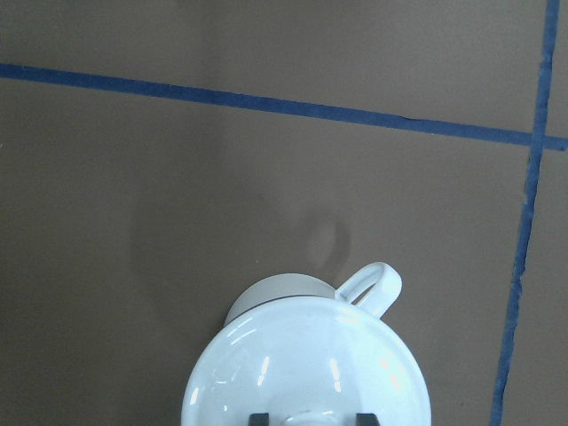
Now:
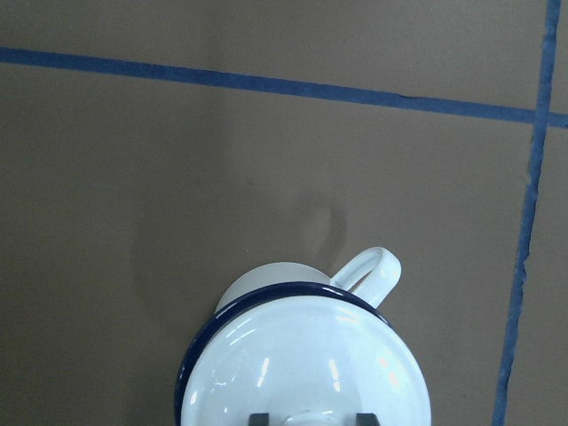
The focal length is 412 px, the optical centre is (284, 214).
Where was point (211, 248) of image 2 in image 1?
[223, 258]
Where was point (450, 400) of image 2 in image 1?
[448, 408]
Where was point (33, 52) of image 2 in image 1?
[59, 72]
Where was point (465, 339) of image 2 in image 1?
[463, 350]
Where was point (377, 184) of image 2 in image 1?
[381, 200]
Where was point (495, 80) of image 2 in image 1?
[494, 104]
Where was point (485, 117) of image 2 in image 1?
[484, 139]
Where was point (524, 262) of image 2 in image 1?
[521, 277]
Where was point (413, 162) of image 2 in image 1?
[415, 181]
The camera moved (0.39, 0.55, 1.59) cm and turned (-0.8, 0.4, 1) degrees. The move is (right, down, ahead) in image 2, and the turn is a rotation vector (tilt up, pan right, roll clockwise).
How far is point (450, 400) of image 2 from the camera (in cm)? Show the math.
In image 1: (448, 408)
Lens distortion: small
With the camera's turn undone = (448, 408) rotated by (0.8, -0.4, -1) degrees = (447, 398)
Shift in x = 447 - 450 = -3 px, too small to triangulate
Estimated depth ≈ 29.6 cm
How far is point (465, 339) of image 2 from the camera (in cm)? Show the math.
In image 1: (463, 350)
Lens distortion: small
With the camera's turn undone = (463, 350) rotated by (0.8, -0.4, -1) degrees = (461, 340)
Shift in x = 461 - 465 = -4 px, too small to triangulate
Estimated depth ≈ 29.4 cm
